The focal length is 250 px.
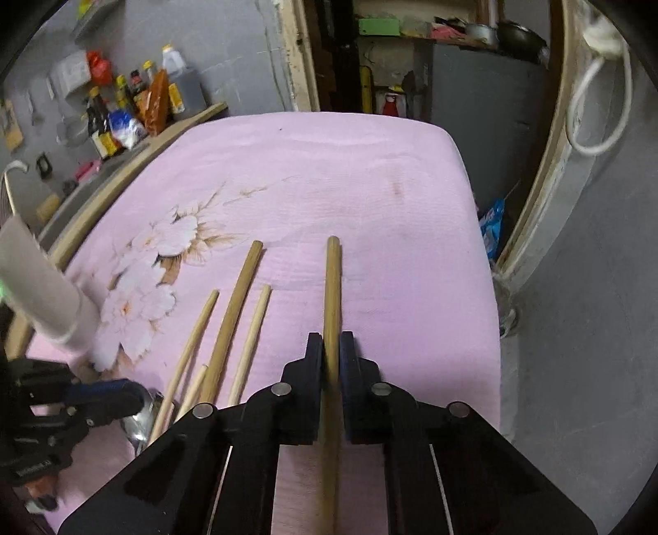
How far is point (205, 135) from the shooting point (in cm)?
34.8

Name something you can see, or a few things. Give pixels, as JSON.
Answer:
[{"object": "white holder", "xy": [45, 287]}, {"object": "bottles", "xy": [123, 92]}]

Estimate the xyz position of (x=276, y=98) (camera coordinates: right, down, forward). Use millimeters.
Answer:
(-132, -471, 547)

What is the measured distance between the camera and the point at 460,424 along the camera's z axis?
5.8 centimetres

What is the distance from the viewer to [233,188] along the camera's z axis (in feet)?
0.759

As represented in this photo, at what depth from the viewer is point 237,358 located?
12.8 cm

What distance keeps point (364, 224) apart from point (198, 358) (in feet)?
0.458

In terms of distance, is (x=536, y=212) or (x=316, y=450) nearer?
(x=316, y=450)

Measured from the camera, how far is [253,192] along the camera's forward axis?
222 millimetres

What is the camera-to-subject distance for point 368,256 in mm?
155

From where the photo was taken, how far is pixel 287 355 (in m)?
0.124

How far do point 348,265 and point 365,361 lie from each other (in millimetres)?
70

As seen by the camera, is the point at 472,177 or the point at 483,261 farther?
the point at 472,177

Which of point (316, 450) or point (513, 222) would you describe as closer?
point (316, 450)

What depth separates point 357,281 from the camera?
14.4 cm

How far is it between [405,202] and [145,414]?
229 mm

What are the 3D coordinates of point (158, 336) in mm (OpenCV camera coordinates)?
(-117, 42, 145)

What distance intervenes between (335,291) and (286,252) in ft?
0.166
